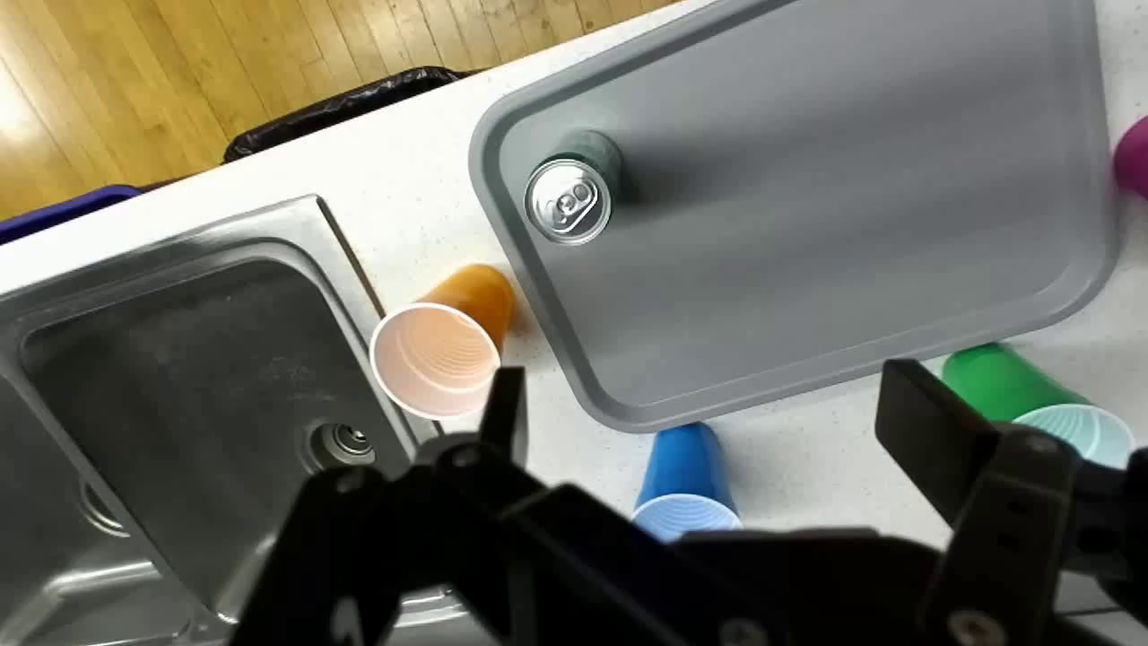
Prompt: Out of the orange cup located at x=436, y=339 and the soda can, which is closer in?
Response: the soda can

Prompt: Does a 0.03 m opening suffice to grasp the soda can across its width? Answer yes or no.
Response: no

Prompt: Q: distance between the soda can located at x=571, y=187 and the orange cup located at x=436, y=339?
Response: 0.19 m

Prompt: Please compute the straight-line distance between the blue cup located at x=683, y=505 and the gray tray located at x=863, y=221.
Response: 0.25 m

